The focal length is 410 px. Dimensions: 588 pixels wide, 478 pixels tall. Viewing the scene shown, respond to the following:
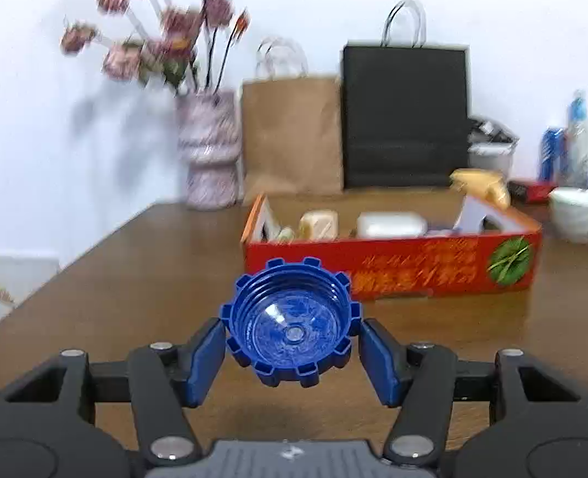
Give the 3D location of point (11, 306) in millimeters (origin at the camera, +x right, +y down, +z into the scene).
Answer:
(-908, 224, 1078)

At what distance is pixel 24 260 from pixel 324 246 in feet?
3.413

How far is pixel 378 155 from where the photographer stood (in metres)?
0.788

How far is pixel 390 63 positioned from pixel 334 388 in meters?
0.653

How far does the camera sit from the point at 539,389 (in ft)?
0.266

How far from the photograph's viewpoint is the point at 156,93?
2.879ft

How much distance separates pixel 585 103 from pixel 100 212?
1.288 meters

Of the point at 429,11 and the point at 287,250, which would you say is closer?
the point at 287,250

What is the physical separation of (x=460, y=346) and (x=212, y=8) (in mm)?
658

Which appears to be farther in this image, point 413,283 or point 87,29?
point 87,29

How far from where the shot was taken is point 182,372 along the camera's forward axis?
0.103 meters

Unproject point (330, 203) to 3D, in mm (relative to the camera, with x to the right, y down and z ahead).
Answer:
(56, -54, 618)

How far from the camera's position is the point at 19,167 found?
946 mm

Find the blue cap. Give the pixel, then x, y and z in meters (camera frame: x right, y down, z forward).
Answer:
[294, 328], at (0.000, 0.034, 0.155)

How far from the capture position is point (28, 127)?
909mm

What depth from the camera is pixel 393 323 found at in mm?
379

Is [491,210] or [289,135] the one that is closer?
[491,210]

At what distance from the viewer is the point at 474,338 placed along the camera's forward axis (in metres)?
0.344

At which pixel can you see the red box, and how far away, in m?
(406, 270), 0.410 m
